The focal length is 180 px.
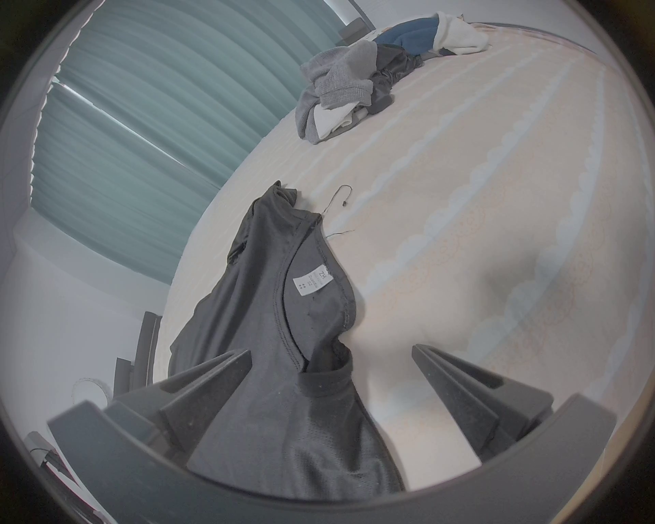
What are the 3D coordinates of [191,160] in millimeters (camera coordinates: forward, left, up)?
(1092, 1102, 824)

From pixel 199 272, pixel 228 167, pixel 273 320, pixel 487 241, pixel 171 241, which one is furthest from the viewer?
pixel 171 241

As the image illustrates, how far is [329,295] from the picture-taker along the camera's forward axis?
0.141m

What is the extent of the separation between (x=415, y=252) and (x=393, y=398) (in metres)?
0.096

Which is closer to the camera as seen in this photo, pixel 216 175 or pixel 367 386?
pixel 367 386

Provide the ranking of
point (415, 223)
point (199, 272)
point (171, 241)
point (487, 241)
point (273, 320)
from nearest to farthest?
point (487, 241), point (415, 223), point (273, 320), point (199, 272), point (171, 241)

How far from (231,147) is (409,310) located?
1.621 m

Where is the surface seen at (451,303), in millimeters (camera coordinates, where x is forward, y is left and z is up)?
(90, -74, -25)

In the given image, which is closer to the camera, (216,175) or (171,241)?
(216,175)

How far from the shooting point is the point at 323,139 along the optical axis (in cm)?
29.0

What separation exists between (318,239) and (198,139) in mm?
1583

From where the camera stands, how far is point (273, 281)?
0.195 m

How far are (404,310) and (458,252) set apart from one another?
2.02 inches

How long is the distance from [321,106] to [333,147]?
0.278ft

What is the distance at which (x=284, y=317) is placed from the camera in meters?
0.161

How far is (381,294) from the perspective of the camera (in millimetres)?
121

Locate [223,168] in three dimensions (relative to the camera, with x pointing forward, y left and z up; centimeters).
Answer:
(124.3, 86.5, 77.8)

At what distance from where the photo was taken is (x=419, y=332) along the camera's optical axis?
0.096m

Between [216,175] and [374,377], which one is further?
[216,175]

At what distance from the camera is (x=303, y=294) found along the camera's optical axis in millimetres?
159

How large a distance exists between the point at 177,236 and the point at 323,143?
2012 mm

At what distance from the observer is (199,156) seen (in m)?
1.101

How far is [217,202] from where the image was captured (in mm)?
854
